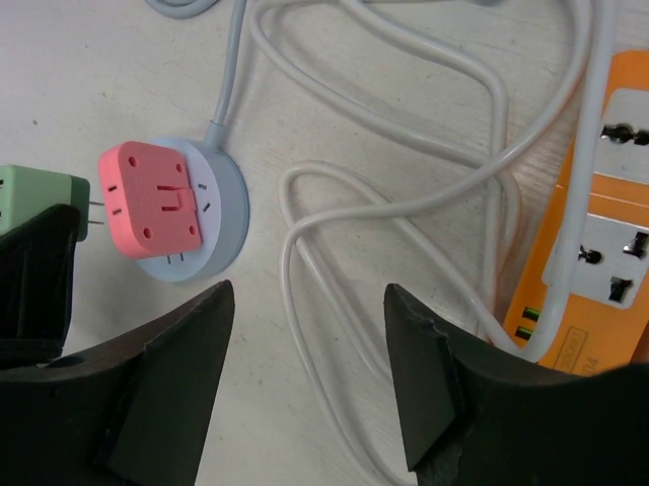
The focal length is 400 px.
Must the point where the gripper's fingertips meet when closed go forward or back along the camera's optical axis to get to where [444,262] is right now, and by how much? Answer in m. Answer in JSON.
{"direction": "forward", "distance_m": 0.051}

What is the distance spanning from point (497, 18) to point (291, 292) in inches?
7.26

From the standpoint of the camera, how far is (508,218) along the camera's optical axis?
197 millimetres

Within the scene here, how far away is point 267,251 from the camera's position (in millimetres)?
272

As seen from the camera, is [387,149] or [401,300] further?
[387,149]

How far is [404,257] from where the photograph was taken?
0.229 m

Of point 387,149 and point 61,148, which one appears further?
point 61,148

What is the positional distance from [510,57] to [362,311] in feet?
0.520

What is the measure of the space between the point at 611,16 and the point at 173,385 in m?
0.204

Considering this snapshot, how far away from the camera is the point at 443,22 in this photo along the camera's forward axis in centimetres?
20.9

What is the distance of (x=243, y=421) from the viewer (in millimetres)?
295

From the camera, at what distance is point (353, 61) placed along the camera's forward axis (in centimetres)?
23.3

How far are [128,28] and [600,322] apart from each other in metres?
0.374

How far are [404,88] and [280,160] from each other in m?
0.090

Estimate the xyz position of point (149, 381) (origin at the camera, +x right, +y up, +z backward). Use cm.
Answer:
(-3.5, -2.7, -8.0)

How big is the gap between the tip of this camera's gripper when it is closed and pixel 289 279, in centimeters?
9.4

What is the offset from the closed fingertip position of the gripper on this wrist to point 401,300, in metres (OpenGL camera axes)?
(0.030, 0.001, 0.026)

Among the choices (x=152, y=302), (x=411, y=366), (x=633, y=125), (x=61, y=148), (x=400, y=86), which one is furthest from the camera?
(x=61, y=148)

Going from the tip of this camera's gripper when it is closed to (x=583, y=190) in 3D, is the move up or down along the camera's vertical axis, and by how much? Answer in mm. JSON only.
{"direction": "up", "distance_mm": 37}

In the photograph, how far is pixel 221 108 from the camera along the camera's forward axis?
0.895ft

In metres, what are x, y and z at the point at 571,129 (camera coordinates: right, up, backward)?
(0.117, 0.057, -0.186)

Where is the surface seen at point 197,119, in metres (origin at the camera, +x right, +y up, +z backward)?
(-0.094, 0.095, -0.291)

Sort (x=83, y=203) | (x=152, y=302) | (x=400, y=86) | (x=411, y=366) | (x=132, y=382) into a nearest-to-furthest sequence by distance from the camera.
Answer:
(x=132, y=382), (x=411, y=366), (x=400, y=86), (x=83, y=203), (x=152, y=302)

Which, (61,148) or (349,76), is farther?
(61,148)

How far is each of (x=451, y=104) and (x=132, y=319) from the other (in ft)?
0.992

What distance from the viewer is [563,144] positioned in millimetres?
188

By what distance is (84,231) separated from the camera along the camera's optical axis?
0.815 feet
